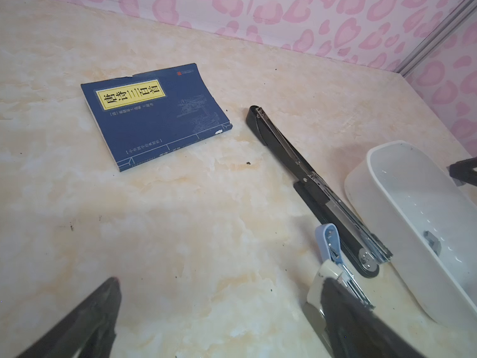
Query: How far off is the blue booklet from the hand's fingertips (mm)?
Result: ~269 mm
